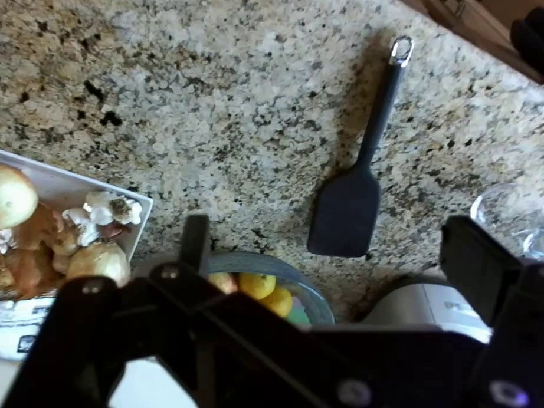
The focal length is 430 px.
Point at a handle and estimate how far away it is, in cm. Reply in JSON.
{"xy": [403, 43], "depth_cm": 47.0}
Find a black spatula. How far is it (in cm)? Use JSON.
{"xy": [348, 199], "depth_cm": 61.6}
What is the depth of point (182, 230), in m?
0.687
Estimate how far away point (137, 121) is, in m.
0.554
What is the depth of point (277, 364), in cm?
7.7
